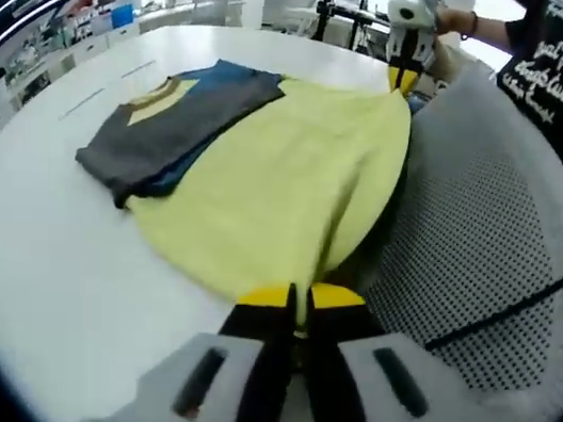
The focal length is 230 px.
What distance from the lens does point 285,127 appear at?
10.17 inches

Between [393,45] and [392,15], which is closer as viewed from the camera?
[392,15]

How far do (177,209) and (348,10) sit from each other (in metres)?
0.829

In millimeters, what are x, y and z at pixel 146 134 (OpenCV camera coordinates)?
(-176, -92, 241)

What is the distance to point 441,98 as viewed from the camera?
180mm

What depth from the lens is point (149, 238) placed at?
169 millimetres

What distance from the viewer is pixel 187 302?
0.147 m

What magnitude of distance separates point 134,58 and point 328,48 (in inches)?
24.05

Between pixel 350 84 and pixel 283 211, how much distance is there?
0.345 m

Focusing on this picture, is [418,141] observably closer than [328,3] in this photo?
Yes

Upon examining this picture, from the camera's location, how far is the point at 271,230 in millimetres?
165

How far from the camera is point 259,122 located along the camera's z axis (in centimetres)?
26.6

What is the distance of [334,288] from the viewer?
0.109 m

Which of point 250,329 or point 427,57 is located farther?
point 427,57

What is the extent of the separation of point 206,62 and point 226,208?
412 mm

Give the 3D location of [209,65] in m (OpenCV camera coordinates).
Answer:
(-0.160, -0.303, 0.388)

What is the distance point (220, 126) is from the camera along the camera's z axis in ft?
0.836
